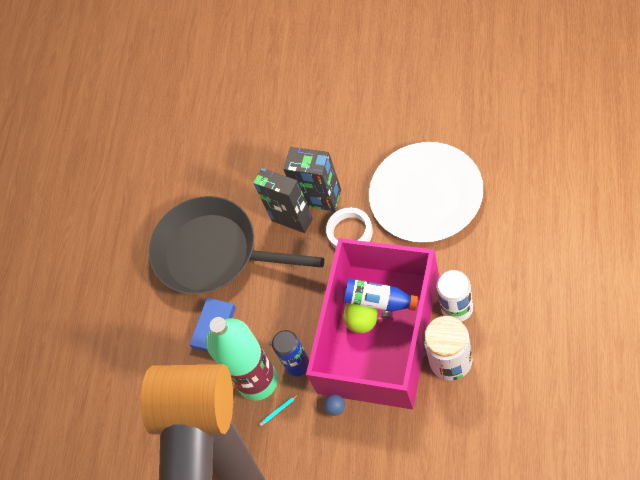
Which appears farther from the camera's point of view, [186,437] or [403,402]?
[403,402]

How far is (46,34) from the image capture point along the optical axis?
2.73 m

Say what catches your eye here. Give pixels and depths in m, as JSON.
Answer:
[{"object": "box", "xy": [314, 177], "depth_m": 2.218}, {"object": "plate", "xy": [426, 192], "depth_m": 2.318}]

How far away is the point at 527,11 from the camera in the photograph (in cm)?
248.9

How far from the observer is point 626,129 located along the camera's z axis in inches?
90.65

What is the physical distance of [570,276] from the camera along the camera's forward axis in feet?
7.13

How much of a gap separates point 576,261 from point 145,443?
38.12 inches

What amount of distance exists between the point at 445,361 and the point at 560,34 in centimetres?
88.5

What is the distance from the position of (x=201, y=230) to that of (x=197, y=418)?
1.02 meters

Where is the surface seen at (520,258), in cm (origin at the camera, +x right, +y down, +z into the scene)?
(42.1, 3.9, 221.2)

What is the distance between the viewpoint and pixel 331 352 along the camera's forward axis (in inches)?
86.30

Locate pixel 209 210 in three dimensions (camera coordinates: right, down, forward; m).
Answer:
(-0.250, -0.067, 2.386)

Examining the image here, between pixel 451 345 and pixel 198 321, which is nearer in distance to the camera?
pixel 451 345

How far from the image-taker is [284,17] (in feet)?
8.58

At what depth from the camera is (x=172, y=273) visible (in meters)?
2.34

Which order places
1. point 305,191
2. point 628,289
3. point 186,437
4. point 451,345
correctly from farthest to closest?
point 305,191, point 628,289, point 451,345, point 186,437

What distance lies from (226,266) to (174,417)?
93.8 centimetres

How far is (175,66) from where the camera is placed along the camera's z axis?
2607 millimetres
